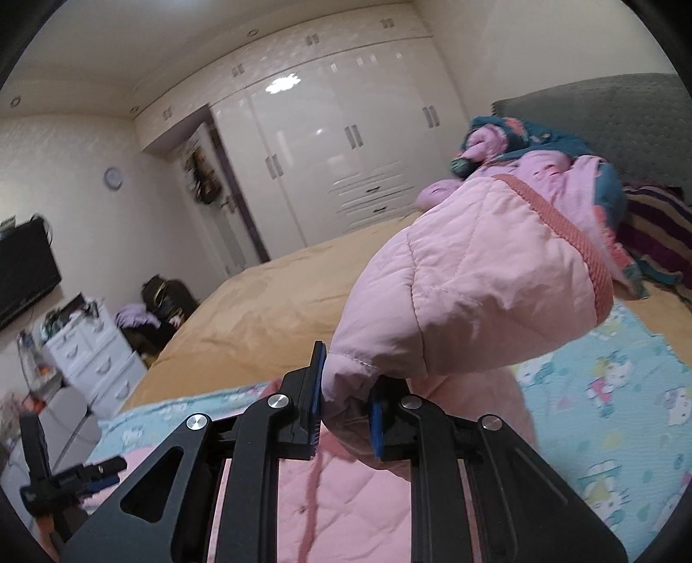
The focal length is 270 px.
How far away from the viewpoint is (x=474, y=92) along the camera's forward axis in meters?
1.702

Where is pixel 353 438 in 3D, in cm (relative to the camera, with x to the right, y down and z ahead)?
(0.3, 5.9, 9.0)

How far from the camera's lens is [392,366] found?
3.34 inches

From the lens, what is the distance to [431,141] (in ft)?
7.095

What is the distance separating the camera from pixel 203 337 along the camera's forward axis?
0.921 meters

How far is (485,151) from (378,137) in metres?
1.401

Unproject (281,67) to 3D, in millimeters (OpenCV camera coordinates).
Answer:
(-598, -2069, 1846)

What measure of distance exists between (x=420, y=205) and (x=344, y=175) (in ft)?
3.671

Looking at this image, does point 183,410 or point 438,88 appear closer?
point 183,410

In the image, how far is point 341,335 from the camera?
0.328 ft

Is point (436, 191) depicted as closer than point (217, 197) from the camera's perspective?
Yes

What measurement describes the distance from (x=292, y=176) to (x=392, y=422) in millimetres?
2524

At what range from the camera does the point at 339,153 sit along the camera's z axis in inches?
87.66

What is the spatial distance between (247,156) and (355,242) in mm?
1631

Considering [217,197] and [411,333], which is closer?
[411,333]

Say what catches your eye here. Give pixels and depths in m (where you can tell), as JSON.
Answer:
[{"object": "ribbed rose band", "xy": [579, 242]}, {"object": "white wardrobes", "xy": [337, 147], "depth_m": 2.206}, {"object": "grey headboard", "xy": [606, 121]}]

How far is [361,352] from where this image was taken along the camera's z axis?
88 millimetres

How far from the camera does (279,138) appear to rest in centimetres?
215.3
